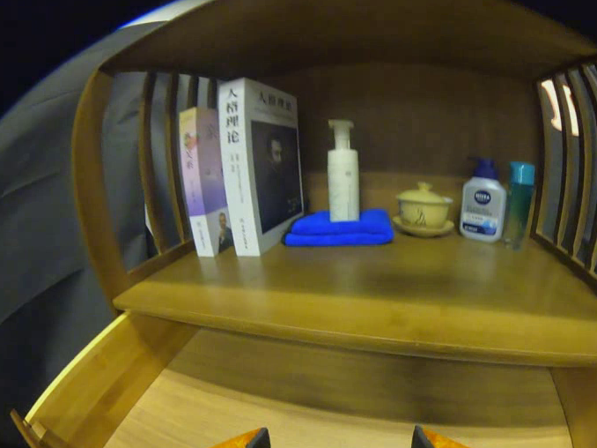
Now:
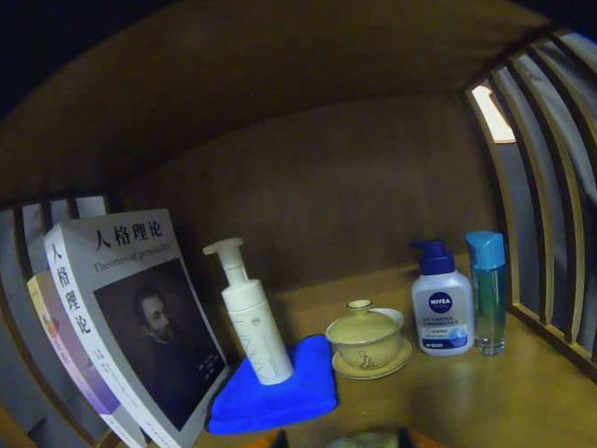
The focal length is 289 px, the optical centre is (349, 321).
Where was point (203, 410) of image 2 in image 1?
[284, 227]
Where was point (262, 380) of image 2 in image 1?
[334, 219]
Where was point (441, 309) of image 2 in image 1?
[482, 202]
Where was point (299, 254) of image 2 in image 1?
[386, 150]
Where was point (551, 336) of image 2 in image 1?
[560, 254]
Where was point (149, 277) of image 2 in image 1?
[279, 130]
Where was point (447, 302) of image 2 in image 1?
[487, 198]
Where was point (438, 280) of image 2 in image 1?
[484, 182]
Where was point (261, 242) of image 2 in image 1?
[359, 135]
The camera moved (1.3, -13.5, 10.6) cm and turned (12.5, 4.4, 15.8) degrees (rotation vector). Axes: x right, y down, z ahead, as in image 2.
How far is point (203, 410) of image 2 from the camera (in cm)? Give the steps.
In image 1: (284, 227)
Lens distortion: too large to triangulate
Estimated depth ≈ 27.4 cm
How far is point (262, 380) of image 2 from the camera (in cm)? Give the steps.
In image 1: (334, 219)
Lens distortion: too large to triangulate
Estimated depth ≈ 29.9 cm
